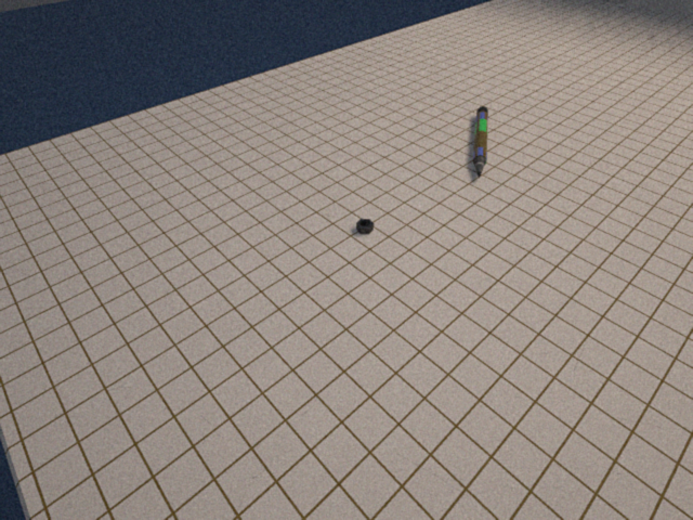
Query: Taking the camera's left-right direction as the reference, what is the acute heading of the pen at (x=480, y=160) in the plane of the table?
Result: about 76°
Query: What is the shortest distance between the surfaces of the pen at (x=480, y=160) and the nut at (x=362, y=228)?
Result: about 9.1 cm
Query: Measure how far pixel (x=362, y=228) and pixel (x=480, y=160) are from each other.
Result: about 11.3 cm
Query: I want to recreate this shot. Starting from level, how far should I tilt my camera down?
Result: about 44°
